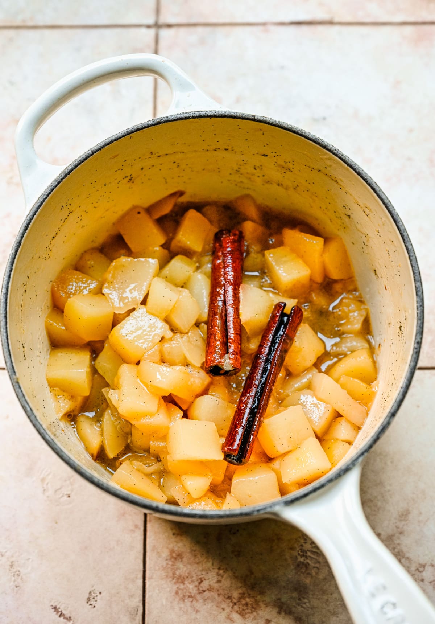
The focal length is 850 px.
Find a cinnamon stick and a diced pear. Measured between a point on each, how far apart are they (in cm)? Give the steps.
Cinnamon stick: pixel (260, 383), depth ≈ 41.2 cm
Diced pear: pixel (173, 379), depth ≈ 40.7 cm
Difference in the image plane ≈ 4.2 cm
Depth difference = 41.2 - 40.7 = 0.5 cm
Distance = sqrt(difference in the image plane^2 + depth difference^2) = sqrt(4.2^2 + 0.5^2) = 4.2 cm
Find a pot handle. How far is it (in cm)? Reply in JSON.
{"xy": [82, 83], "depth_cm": 38.5}
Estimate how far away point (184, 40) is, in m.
0.512
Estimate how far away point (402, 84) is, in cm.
50.7
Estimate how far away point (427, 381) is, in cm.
46.3
